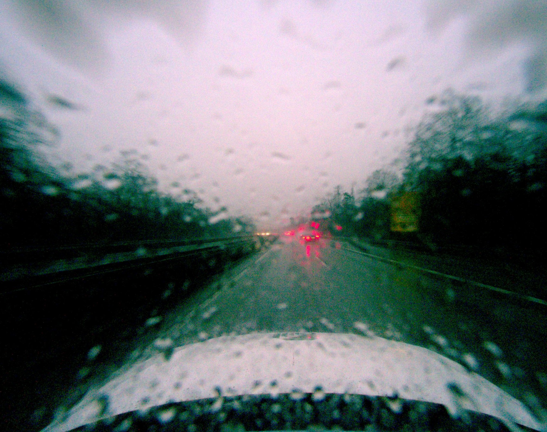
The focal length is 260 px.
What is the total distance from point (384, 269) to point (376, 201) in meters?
6.91

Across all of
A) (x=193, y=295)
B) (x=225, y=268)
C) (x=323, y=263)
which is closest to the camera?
(x=193, y=295)

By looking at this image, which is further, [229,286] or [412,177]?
[412,177]

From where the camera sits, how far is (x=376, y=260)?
26.1 metres

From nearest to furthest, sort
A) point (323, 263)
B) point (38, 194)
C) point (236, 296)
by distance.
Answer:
point (236, 296) → point (323, 263) → point (38, 194)

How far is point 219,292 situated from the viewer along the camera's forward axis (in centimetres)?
682

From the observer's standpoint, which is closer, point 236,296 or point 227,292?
point 236,296

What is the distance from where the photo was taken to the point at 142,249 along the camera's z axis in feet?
23.6

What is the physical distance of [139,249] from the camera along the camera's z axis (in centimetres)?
712

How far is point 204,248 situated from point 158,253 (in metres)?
4.12

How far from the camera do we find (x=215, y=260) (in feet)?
35.9

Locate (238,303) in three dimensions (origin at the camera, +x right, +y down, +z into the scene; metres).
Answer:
(-0.79, 1.93, 5.89)

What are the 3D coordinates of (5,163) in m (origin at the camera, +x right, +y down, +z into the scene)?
(-30.71, -5.86, 32.98)

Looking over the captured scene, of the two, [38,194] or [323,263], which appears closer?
[323,263]

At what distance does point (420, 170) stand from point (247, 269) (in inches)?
863

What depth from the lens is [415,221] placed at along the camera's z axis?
25.5 m

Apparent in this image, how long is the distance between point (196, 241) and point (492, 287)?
399 inches

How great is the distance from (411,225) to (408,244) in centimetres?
272

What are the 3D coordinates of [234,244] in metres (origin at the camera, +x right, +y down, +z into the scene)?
(-2.78, 2.08, 19.29)

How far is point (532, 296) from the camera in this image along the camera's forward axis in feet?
18.4

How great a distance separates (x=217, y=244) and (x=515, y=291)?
12987mm

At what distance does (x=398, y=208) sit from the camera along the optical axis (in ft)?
84.6

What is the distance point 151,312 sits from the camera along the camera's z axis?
536cm
